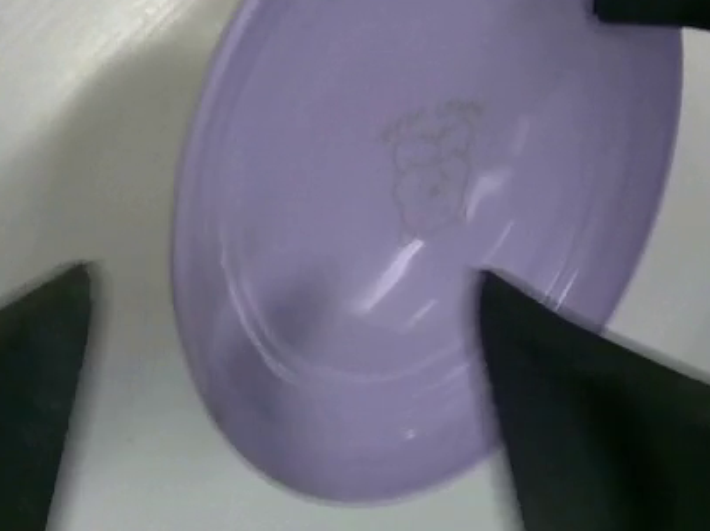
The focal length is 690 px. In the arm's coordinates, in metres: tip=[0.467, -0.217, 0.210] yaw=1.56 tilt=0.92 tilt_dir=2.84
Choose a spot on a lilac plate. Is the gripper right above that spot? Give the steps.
Lilac plate: pixel (421, 114)
Going straight down, the gripper lands at: (248, 269)
Offset right in the picture ≈ 0.059 m
Offset up in the picture ≈ 0.044 m
Picture right, in the arm's axes = (cos(yaw), sin(yaw)) = (cos(1.56), sin(1.56)) = (0.011, 1.000)
Picture up, in the arm's axes = (-sin(yaw), cos(yaw)) = (-1.000, 0.011)
Move = offset right × picture right + offset up × picture up = 0.059 × (0.011, 1.000) + 0.044 × (-1.000, 0.011) = (-0.043, 0.059) m
Target = tip + move = (0.467, -0.217) + (-0.043, 0.059) = (0.424, -0.158) m
Length of the move = √((-0.043)² + 0.059²) = 0.073 m
Lined up (within 0.02 m)? 0.073 ≥ 0.02, so no
